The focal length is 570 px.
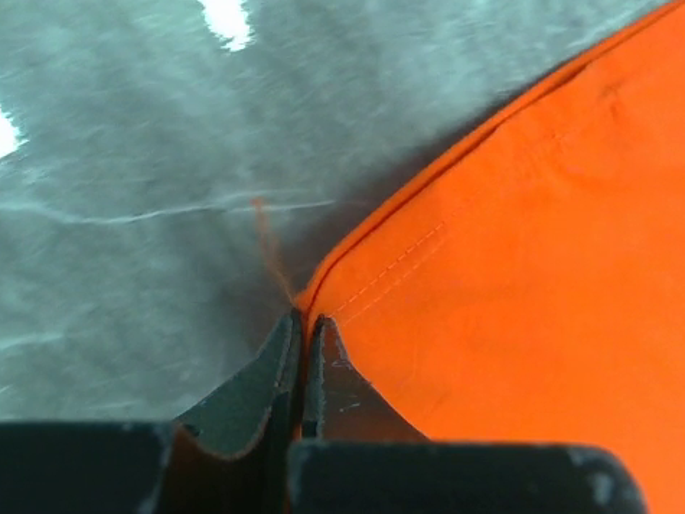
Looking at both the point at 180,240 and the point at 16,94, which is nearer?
the point at 16,94

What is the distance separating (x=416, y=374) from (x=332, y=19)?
0.454 ft

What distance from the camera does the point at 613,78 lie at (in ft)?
0.706

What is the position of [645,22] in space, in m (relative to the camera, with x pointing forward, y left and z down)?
(0.213, -0.114, -0.088)

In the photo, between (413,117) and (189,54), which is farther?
(413,117)

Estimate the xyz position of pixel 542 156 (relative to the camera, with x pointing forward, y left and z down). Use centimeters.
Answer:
(21.8, -7.7, -3.9)

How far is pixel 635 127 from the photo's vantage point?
227 millimetres

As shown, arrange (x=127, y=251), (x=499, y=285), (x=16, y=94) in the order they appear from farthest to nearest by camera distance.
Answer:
(x=499, y=285) > (x=127, y=251) > (x=16, y=94)

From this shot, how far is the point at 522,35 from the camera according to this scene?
0.197 m

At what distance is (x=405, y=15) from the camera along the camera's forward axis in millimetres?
180

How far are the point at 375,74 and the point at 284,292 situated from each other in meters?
0.080

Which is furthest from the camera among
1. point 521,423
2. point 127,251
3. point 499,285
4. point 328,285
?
point 521,423

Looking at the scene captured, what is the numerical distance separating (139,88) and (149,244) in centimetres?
4.7

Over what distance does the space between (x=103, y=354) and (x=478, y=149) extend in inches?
5.84

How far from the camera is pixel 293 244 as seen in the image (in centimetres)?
19.5

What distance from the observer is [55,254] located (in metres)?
0.169

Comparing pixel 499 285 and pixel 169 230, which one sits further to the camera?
pixel 499 285

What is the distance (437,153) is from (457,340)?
0.260ft

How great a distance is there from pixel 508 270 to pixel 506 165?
0.046m

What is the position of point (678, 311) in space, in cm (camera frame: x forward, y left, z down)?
(27.7, -16.5, 2.7)

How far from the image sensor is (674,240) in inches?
10.28

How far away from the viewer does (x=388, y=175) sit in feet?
0.650

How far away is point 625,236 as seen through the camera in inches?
9.85
